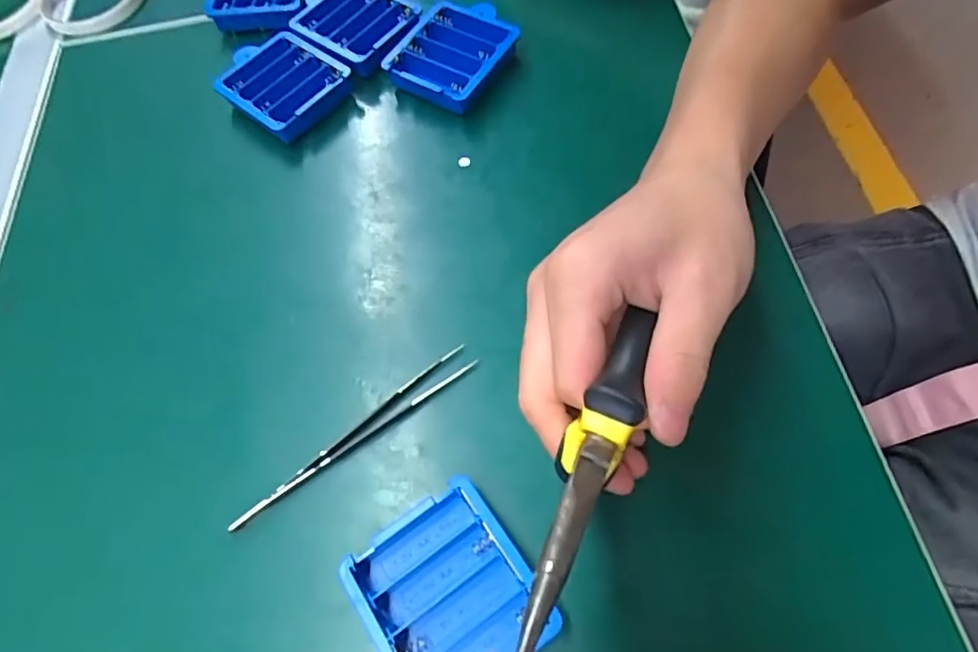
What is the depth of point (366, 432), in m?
0.264
